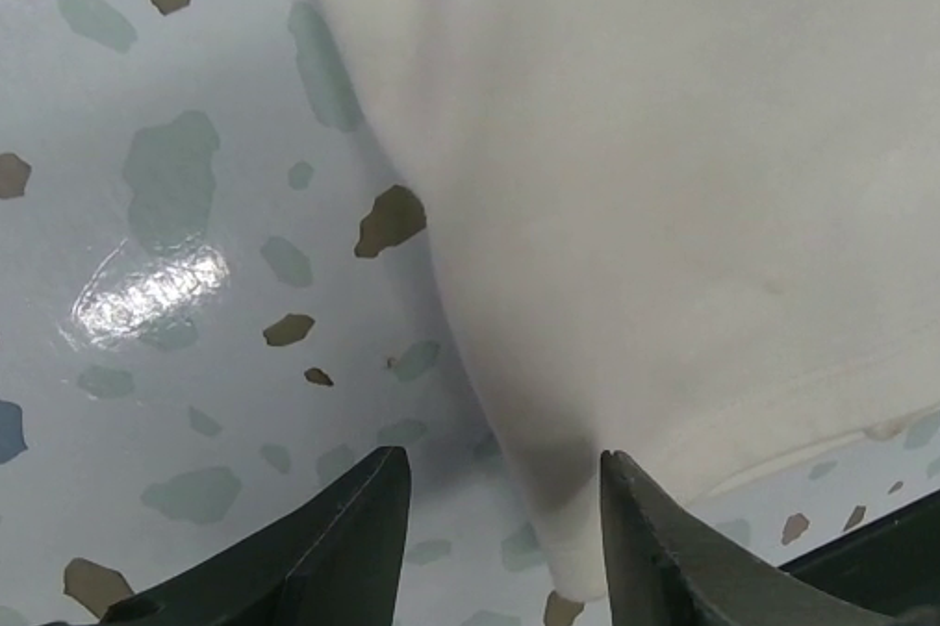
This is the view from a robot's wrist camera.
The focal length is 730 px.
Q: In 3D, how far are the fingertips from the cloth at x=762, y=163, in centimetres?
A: 8.6 centimetres.
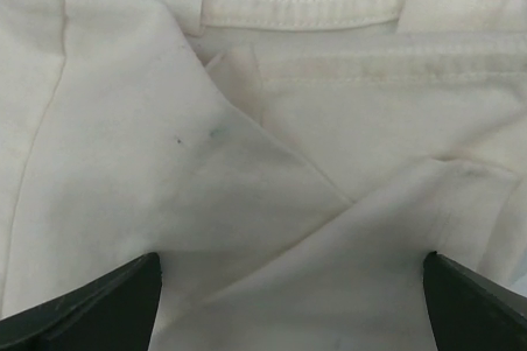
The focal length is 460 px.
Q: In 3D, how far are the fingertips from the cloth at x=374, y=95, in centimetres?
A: 5.9 centimetres.
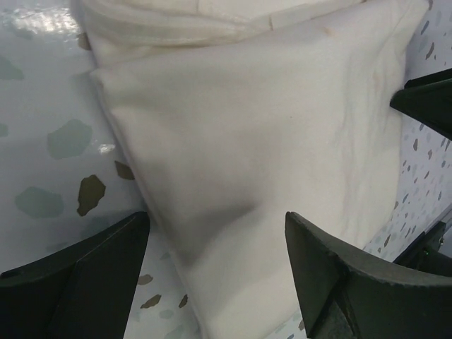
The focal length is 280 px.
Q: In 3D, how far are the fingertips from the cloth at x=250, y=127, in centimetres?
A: 5.3 centimetres.
